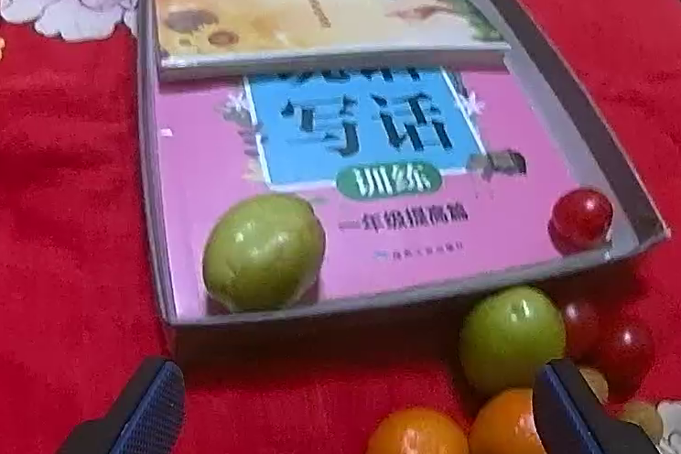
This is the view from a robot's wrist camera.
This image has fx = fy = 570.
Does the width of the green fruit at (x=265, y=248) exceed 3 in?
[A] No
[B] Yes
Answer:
A
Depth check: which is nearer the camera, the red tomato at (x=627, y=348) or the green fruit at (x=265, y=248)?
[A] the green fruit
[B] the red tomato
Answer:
A
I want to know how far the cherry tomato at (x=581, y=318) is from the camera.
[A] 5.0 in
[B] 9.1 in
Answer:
B
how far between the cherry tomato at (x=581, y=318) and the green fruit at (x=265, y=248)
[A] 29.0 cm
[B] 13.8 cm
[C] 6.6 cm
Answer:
B
